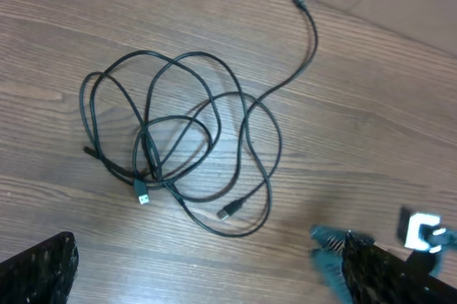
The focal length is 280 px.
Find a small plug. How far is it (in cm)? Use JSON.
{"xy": [140, 188], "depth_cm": 37.3}
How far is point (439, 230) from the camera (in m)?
0.276
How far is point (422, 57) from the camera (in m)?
0.504
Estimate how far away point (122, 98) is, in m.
0.388
